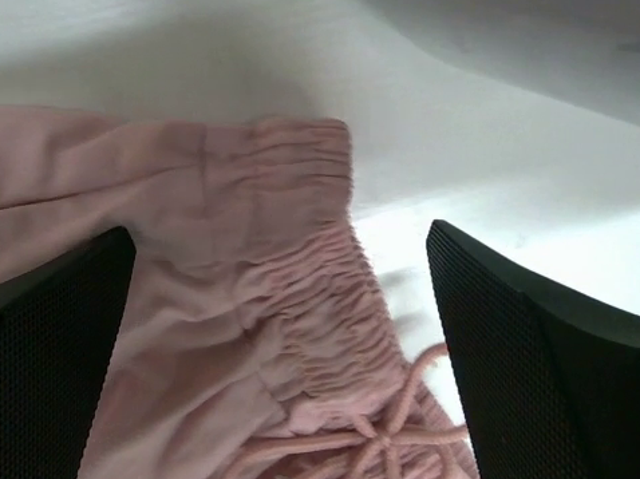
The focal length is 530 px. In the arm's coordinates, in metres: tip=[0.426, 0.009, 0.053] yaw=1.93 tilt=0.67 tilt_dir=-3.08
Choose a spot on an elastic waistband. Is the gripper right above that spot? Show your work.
Elastic waistband: at (313, 232)
Where the gripper would land: (267, 219)
Gap right in the picture ≈ 0.015 m
Gap up in the picture ≈ -0.006 m
Picture right, in the arm's axes = (cos(yaw), sin(yaw)) = (cos(1.93), sin(1.93)) = (-0.352, 0.936)
Picture up, in the arm's axes = (-sin(yaw), cos(yaw)) = (-0.936, -0.352)
Move = gap right · picture right + gap up · picture up = 0.015 · (-0.352, 0.936) + (-0.006) · (-0.936, -0.352) = (0.000, 0.016) m
Goal = tip + move = (0.426, 0.009) + (0.000, 0.016) = (0.426, 0.025) m
Length of the move = √(0.000² + 0.016²) = 0.016 m
Lined up (within 0.02 m)? 0.016 < 0.02, so yes
